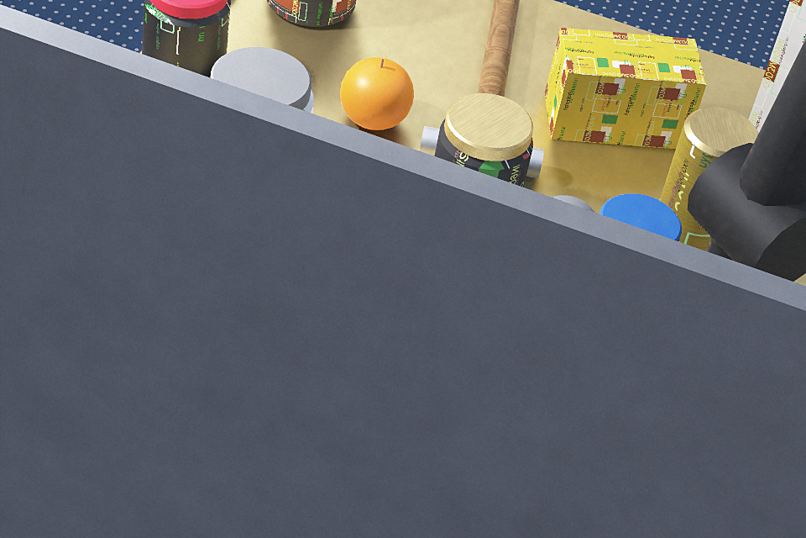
(1) How far into the scene is the spot at (656, 79), counting from the camera (meters)?
Solution: 1.61 metres
(2) depth from camera for the spot at (267, 275)
(in meters)
Solution: 1.15 metres
(3) What depth does the camera see the box located at (622, 87) at (meters)?
Solution: 1.61 metres
(4) Given the spot at (346, 468) and the spot at (667, 97), return the one farther from the camera.
Solution: The spot at (667, 97)
(5) How far from the camera would you say the spot at (227, 25) is (meters)?
Solution: 1.59 metres
(6) Distance of the spot at (31, 513) from the lens (meters)?
Solution: 1.43 metres
(7) Can you tell how far the spot at (614, 215) is from the camera (meters)?
Solution: 1.41 metres
